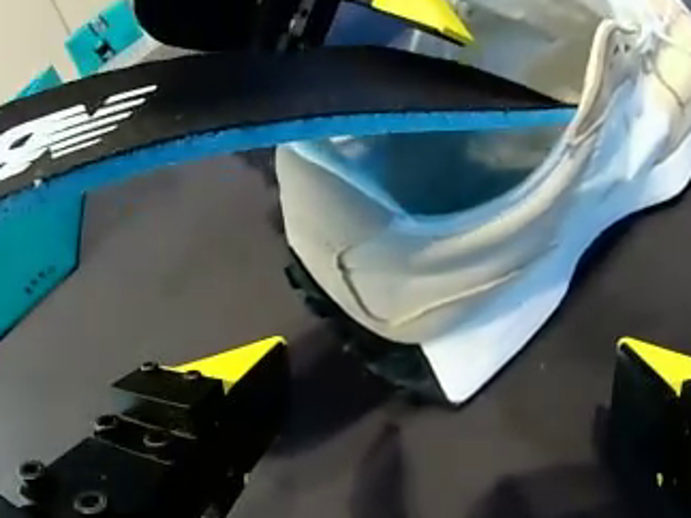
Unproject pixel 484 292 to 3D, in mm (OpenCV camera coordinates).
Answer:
(51, 13, 163)

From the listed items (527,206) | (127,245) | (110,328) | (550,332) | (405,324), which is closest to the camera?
(527,206)

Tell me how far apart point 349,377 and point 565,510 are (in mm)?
115

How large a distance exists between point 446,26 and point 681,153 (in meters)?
0.140

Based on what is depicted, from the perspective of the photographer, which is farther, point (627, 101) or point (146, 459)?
point (627, 101)

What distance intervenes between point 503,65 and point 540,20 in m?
0.030

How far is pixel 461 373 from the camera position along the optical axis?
175mm

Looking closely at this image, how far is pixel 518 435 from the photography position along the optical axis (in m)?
0.166

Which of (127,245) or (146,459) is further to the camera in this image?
(127,245)

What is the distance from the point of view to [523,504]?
148 mm

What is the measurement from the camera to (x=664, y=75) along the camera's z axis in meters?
0.164

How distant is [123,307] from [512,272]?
0.292 metres

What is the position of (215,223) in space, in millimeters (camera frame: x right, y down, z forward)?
(-102, -24, 342)

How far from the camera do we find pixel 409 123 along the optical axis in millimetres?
106

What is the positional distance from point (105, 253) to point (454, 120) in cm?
37.8

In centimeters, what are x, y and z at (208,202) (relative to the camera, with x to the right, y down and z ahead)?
(-11.5, -4.2, 36.4)

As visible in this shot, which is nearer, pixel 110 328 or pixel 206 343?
pixel 206 343

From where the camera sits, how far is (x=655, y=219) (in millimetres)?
190

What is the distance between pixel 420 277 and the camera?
15.0 cm

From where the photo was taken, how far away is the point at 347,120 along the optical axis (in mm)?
98

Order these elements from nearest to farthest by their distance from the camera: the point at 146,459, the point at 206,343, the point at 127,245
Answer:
the point at 146,459 < the point at 206,343 < the point at 127,245

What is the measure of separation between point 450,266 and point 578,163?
0.059 meters

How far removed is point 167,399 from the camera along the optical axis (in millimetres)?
79
